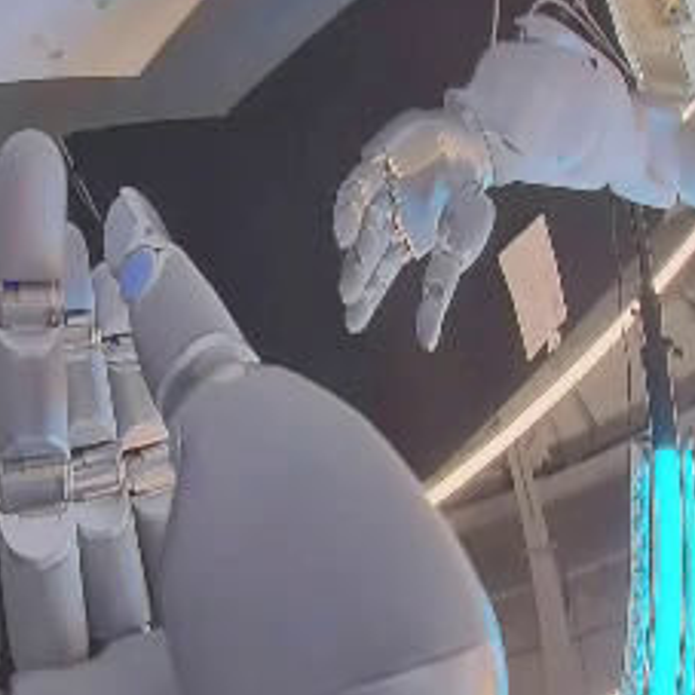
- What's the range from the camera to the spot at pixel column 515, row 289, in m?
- roughly 1.27 metres
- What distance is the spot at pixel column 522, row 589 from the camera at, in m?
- roughly 2.64 metres
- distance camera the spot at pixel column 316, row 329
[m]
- roughly 1.11 metres
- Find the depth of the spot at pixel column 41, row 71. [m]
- roughly 0.22 metres
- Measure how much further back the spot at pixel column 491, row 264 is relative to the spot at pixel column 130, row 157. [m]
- roughly 0.35 metres
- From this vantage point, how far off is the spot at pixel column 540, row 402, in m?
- roughly 2.43 metres
